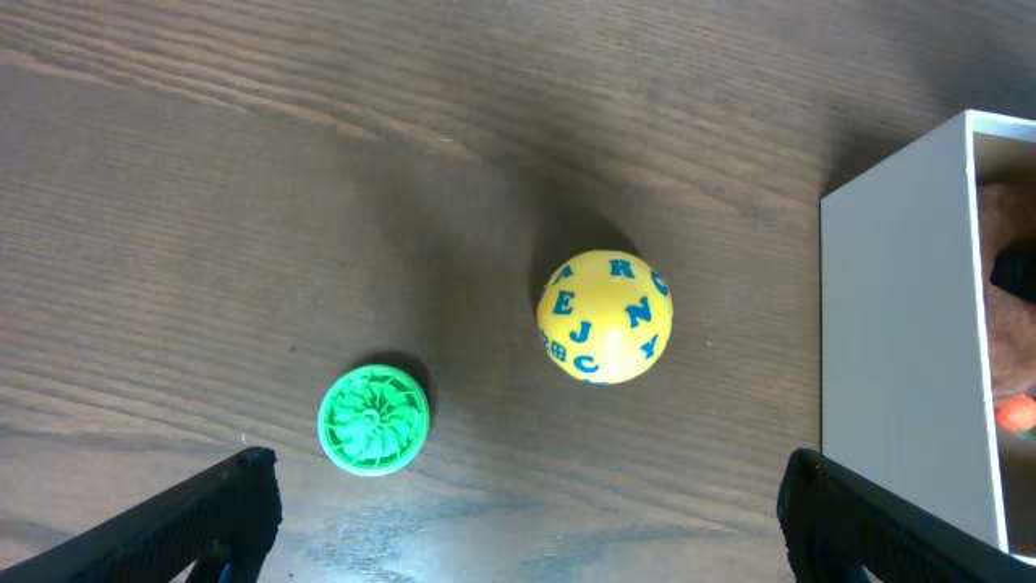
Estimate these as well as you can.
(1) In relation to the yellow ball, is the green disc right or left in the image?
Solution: Left
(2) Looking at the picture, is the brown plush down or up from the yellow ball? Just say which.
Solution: Up
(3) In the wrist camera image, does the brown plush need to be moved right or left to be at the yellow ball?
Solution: Left
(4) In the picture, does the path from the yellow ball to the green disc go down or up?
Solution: Down
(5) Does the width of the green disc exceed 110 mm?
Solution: No
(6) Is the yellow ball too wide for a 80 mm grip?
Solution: No
